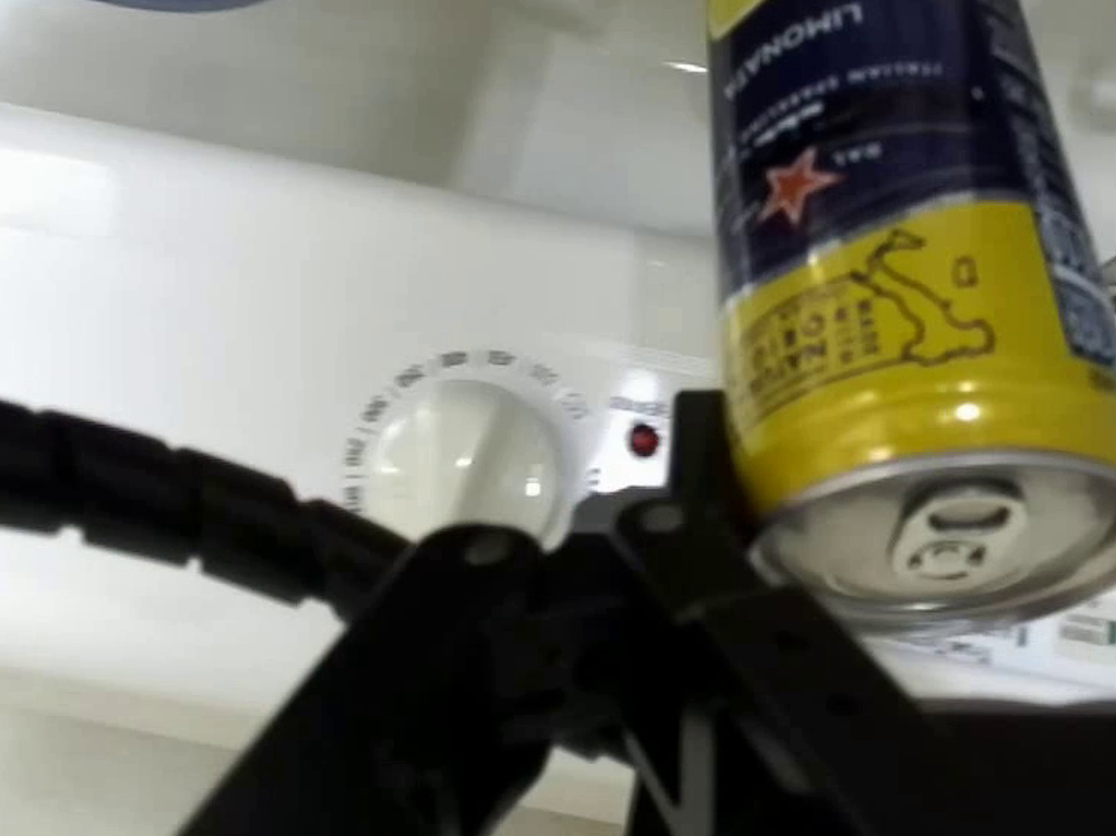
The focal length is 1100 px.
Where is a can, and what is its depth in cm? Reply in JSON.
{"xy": [936, 416], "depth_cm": 13.1}
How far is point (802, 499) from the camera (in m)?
0.135
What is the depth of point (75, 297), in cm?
31.9
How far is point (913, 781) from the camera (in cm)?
7.6
